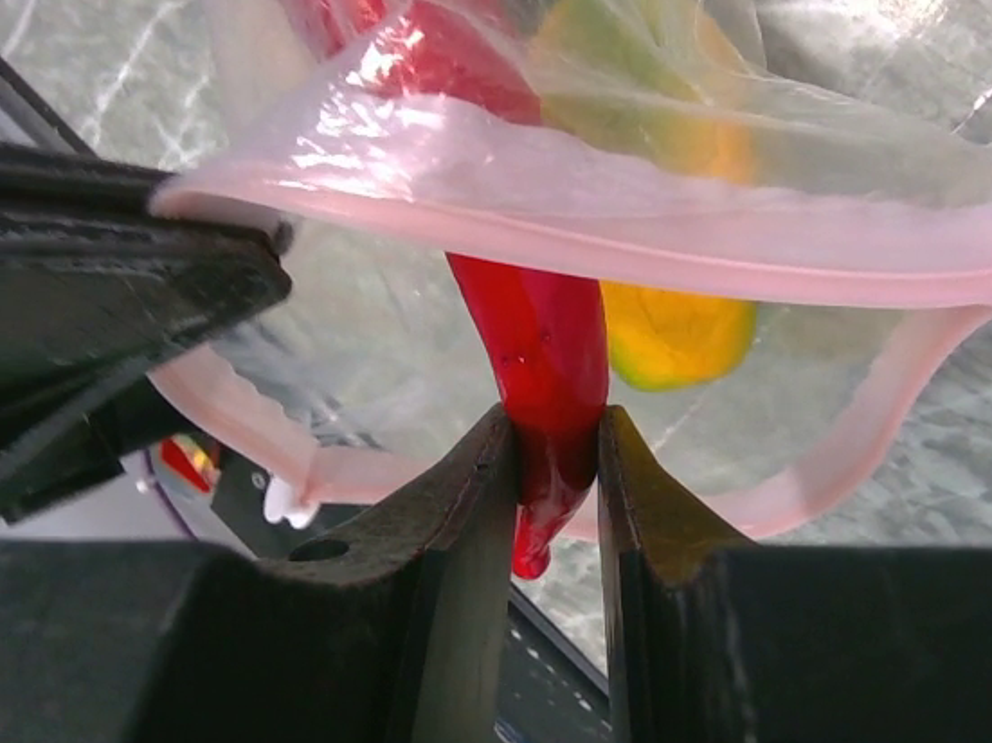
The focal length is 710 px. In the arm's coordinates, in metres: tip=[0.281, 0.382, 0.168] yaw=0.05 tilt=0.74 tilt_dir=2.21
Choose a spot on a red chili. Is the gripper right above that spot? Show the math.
Red chili: pixel (546, 398)
Spot straight below the gripper: (653, 350)
Gap right in the image ≈ 0.010 m, after correcting for the viewing angle (in raw pixels, the point is left of the landing spot)
Gap up in the image ≈ 0.014 m, after correcting for the viewing angle (in raw pixels, the point is below the landing spot)
Image right, in the arm's axes = (cos(yaw), sin(yaw)) = (cos(0.05), sin(0.05)) = (0.999, 0.050)
Image up, in the arm's axes = (-sin(yaw), cos(yaw)) = (-0.050, 0.999)
Move = gap right * image right + gap up * image up = 0.010 * (0.999, 0.050) + 0.014 * (-0.050, 0.999) = (0.009, 0.014) m
Goal = tip + move = (0.281, 0.382) + (0.009, 0.014) = (0.290, 0.396) m
Length of the move = sqrt(0.009^2 + 0.014^2) = 0.017 m
Lined up (within 0.02 m)? 0.017 < 0.02, so yes
